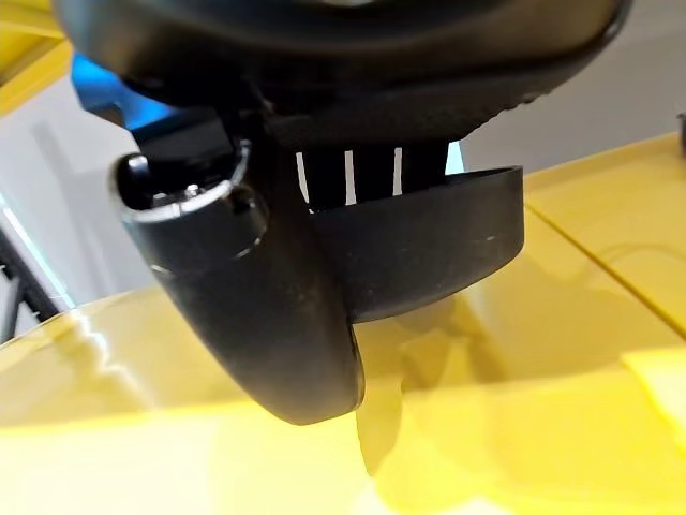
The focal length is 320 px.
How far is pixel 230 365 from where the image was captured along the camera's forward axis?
72mm

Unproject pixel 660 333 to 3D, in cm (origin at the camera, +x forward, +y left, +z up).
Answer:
(13.5, -13.3, -2.8)

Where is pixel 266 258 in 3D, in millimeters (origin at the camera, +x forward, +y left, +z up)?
(62, 15, 2)

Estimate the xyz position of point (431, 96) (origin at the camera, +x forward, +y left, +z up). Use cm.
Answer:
(6.1, -1.6, 3.2)

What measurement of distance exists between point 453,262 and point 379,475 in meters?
0.09

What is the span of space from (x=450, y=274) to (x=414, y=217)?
0.058ft

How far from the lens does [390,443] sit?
128mm

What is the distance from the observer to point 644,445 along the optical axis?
0.10 m

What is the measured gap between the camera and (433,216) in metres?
0.08

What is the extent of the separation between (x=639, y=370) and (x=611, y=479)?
0.05 m

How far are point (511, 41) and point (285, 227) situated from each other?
49 mm

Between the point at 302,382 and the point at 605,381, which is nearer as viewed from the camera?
the point at 302,382

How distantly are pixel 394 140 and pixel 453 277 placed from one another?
0.04 metres

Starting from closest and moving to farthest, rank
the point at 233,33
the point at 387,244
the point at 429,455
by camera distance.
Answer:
the point at 233,33 → the point at 387,244 → the point at 429,455

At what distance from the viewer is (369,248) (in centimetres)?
7.4

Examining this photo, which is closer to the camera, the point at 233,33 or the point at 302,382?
the point at 233,33

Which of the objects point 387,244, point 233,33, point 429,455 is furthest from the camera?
point 429,455

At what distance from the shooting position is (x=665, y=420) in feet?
0.34

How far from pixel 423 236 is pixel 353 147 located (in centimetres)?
2.6

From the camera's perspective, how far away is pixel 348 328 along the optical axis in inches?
3.08

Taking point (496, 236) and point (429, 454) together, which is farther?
point (429, 454)

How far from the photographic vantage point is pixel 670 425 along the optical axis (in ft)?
0.34

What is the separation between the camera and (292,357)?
73mm
